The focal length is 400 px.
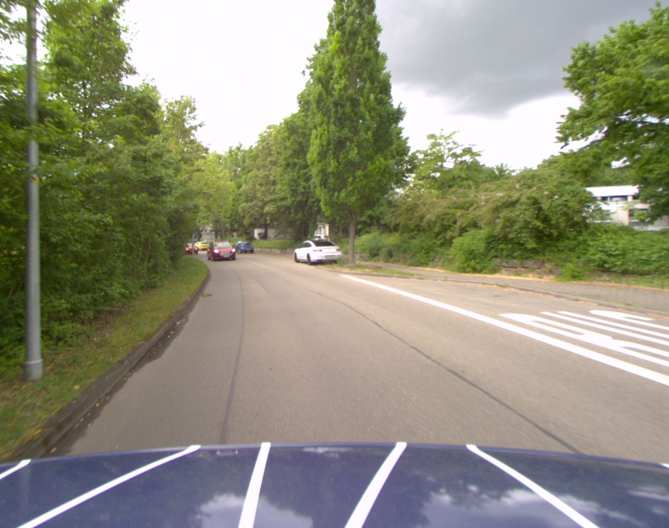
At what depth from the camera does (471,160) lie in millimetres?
55678

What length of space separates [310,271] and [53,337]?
15512 millimetres

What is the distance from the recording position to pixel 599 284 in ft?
41.0

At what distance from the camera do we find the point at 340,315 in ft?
29.3

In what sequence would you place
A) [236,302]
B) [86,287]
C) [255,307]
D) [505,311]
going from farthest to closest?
[236,302], [255,307], [505,311], [86,287]

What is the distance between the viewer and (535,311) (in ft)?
30.2

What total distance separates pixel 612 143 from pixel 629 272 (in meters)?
4.33

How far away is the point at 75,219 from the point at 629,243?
13.8 m

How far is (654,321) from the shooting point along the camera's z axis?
8.20 meters

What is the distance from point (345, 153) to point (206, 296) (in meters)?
8.73

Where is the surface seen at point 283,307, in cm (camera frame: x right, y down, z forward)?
(-138, 109, 1006)

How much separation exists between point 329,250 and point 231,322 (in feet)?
46.9

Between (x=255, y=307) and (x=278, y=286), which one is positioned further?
(x=278, y=286)

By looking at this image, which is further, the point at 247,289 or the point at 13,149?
the point at 247,289

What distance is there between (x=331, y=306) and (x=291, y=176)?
18.8 metres

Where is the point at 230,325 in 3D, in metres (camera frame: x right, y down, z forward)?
(-2.20, 1.25, 8.03)

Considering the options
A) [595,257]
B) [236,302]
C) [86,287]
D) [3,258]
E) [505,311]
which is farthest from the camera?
[595,257]

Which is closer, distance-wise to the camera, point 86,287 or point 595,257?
point 86,287

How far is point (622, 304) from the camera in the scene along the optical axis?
9642 mm

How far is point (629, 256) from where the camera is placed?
12.3 m

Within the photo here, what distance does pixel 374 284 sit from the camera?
14454 mm

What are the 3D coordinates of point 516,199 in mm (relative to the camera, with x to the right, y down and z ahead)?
(5269, -1987, 13154)

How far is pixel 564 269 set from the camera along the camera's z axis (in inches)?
524
